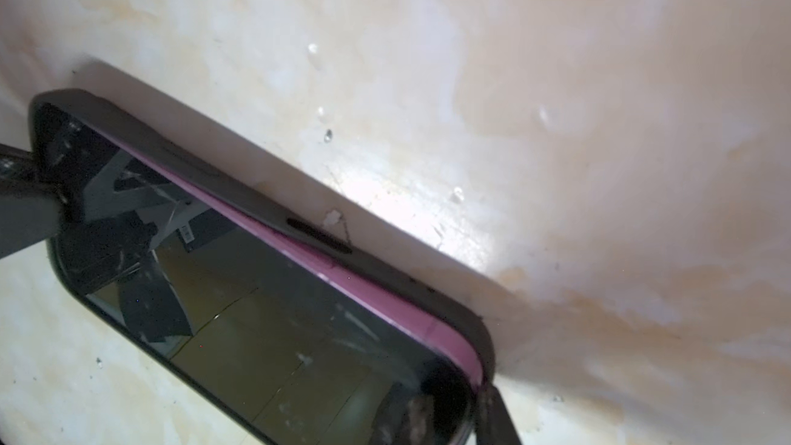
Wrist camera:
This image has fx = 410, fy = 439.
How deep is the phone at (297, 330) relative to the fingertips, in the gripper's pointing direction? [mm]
roughly 18 mm
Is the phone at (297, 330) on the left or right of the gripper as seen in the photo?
left
